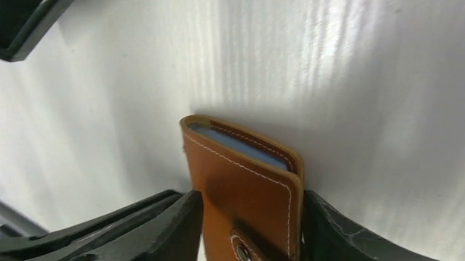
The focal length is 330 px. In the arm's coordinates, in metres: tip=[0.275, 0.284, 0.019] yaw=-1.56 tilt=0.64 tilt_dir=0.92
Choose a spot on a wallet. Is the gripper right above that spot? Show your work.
Wallet: at (245, 170)
Going straight down, the gripper lands at: (250, 196)
Error right in the picture: about 0.003 m
Error up in the picture: about 0.020 m
Picture right, in the arm's axes = (cos(yaw), sin(yaw)) = (cos(-1.56), sin(-1.56)) = (0.011, -1.000)
Picture up, in the arm's axes = (-sin(yaw), cos(yaw)) = (1.000, 0.011)
Move = error right * picture right + error up * picture up = 0.003 * (0.011, -1.000) + 0.020 * (1.000, 0.011) = (0.020, -0.003) m
Target = tip + move = (0.275, 0.284) + (0.020, -0.003) = (0.295, 0.281) m
Distance to move = sqrt(0.020^2 + (-0.003)^2) = 0.02022 m
Lined up (within 0.02 m)? 0.02022 >= 0.02, so no
